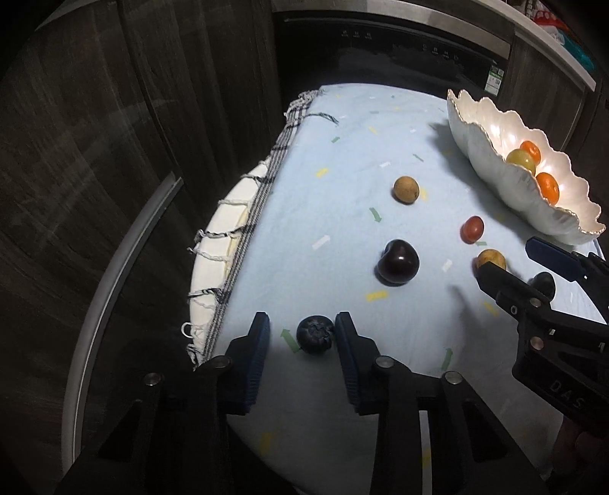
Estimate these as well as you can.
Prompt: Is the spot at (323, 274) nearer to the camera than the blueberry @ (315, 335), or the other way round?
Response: the blueberry @ (315, 335)

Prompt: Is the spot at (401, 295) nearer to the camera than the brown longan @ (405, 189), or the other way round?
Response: the spot at (401, 295)

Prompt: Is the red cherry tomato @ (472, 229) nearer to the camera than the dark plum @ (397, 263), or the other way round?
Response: the dark plum

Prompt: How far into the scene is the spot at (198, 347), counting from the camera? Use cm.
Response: 12.9cm

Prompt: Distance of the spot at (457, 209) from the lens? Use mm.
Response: 179mm

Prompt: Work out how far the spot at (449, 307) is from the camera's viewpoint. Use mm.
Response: 132mm

